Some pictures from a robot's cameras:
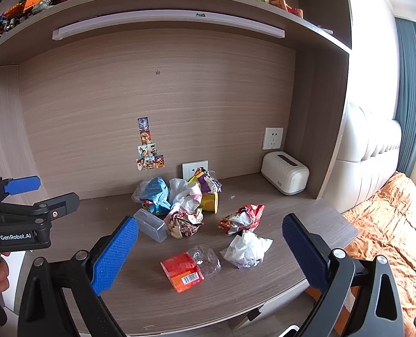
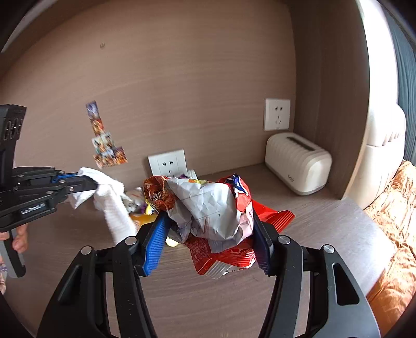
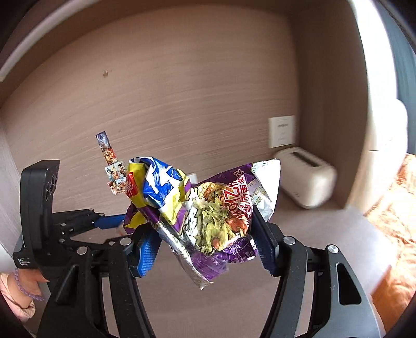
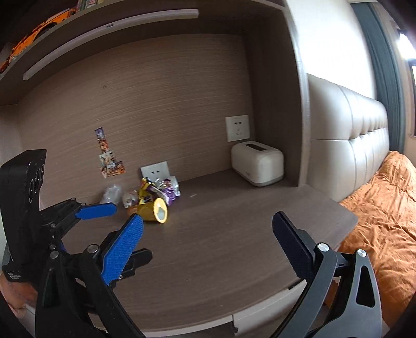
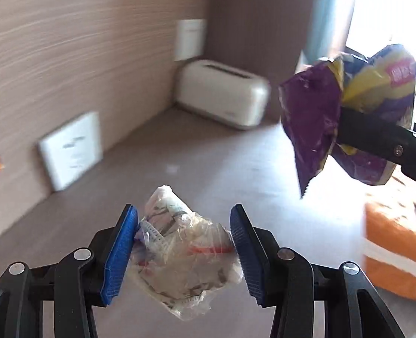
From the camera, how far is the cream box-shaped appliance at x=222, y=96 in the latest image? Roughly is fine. 17 inches
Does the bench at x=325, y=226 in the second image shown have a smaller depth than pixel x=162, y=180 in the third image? nope
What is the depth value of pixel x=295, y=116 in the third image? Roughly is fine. 15 inches
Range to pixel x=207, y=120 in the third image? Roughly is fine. 13 inches
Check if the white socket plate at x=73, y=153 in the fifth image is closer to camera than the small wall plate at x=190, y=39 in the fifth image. yep
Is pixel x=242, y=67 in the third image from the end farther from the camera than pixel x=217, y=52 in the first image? nope
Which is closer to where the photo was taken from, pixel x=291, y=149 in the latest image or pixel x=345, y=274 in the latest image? pixel x=345, y=274 in the latest image
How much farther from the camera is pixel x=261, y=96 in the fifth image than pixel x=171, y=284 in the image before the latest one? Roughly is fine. 9 inches
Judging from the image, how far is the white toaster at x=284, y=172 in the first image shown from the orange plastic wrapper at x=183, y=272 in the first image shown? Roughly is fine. 17 inches
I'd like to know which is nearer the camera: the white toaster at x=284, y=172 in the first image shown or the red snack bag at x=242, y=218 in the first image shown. the red snack bag
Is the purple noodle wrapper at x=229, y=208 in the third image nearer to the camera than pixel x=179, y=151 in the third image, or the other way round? the purple noodle wrapper at x=229, y=208 in the third image
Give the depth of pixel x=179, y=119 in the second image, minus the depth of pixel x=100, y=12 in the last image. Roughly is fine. 5 inches
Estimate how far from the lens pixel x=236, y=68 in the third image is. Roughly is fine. 12 inches
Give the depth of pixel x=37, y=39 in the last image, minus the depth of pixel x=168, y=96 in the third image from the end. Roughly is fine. -6 inches
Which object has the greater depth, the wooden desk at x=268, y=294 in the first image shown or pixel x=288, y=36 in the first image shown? pixel x=288, y=36 in the first image shown
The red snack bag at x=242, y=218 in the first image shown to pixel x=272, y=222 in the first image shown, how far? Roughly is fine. 5 inches
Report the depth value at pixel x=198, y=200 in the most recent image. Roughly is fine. 12 inches
